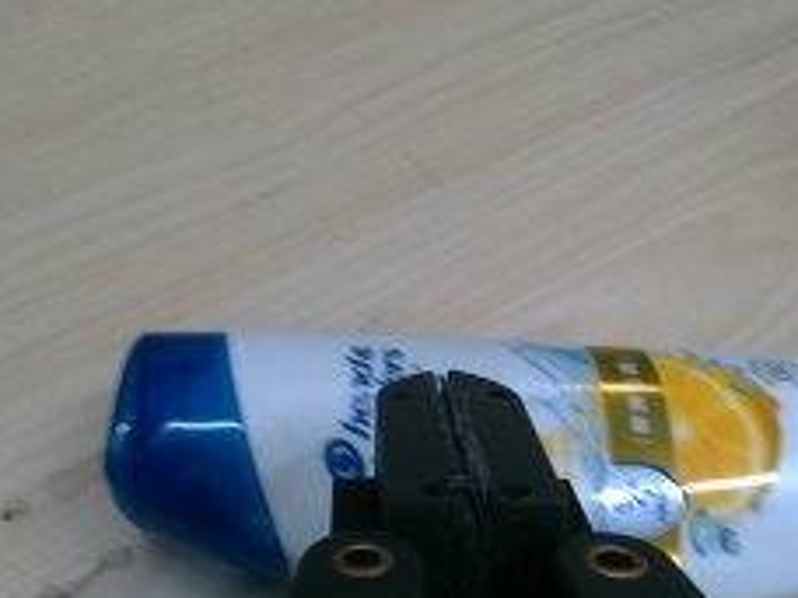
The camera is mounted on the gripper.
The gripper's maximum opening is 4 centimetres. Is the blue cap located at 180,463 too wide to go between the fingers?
no
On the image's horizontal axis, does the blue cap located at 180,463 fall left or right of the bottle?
left
